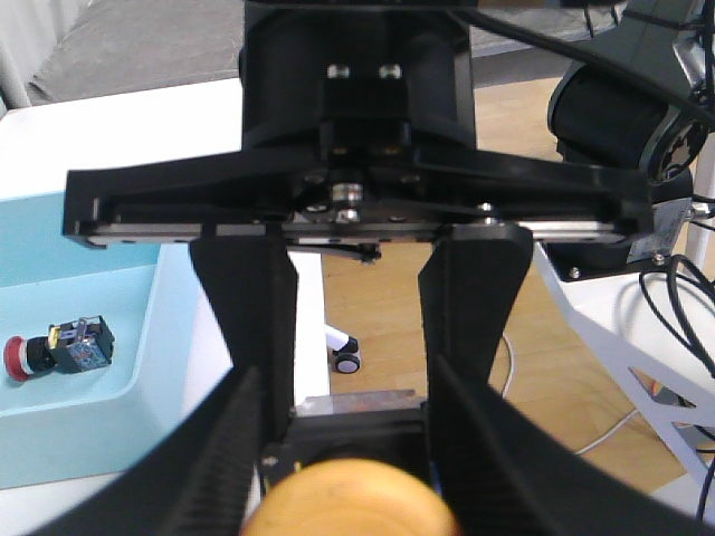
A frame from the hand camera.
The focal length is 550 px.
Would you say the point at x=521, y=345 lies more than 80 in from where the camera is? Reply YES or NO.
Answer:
NO
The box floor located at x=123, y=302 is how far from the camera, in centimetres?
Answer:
The box floor located at x=123, y=302 has a depth from the camera of 51.1 cm.
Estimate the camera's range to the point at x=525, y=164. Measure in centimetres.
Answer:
In camera coordinates, the point at x=525, y=164 has a depth of 13.6 cm.
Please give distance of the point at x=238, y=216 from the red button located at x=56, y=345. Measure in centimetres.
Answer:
A string stretched from the point at x=238, y=216 to the red button located at x=56, y=345 would measure 37.2 cm.
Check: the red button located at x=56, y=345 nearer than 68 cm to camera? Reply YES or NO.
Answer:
YES
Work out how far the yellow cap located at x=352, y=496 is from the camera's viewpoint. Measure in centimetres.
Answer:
The yellow cap located at x=352, y=496 appears at a camera distance of 7.5 cm.
